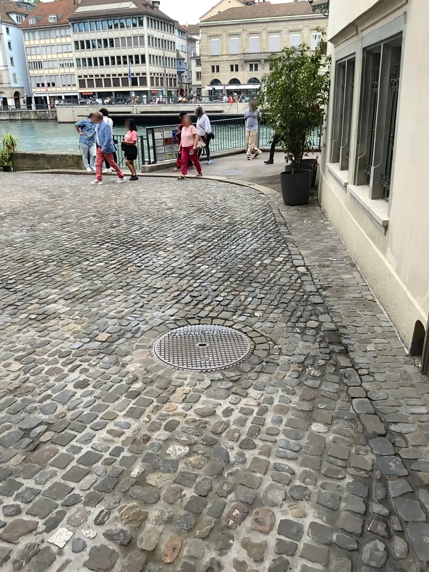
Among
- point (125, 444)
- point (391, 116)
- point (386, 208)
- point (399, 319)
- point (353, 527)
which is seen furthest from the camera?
point (391, 116)

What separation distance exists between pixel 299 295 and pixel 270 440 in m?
1.98

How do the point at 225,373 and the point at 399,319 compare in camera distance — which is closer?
the point at 225,373

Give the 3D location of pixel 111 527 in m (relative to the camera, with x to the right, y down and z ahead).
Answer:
(-0.40, 0.97, 1.86)

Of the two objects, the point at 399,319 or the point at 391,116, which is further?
the point at 391,116

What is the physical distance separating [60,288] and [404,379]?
308 cm

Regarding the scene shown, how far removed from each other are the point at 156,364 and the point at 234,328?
75cm

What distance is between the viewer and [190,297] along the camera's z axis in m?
4.20

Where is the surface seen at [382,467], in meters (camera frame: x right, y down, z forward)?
(0.78, 0.87, 2.20)

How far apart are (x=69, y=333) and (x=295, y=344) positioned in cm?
167

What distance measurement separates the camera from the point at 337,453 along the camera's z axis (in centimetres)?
228

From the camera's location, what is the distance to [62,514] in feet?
6.32

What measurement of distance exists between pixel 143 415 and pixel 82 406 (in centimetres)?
36

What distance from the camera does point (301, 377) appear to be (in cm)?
294

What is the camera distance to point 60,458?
2.25m

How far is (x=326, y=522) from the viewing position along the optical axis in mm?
1896

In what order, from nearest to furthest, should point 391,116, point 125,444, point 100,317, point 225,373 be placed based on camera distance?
1. point 125,444
2. point 225,373
3. point 100,317
4. point 391,116

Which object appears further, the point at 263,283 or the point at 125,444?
the point at 263,283

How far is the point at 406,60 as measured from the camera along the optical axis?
130 inches

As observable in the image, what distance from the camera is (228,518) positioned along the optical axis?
6.28ft

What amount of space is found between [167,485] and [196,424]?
1.46ft

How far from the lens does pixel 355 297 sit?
13.5 feet

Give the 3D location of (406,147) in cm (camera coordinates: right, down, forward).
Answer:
(139, -95, 342)
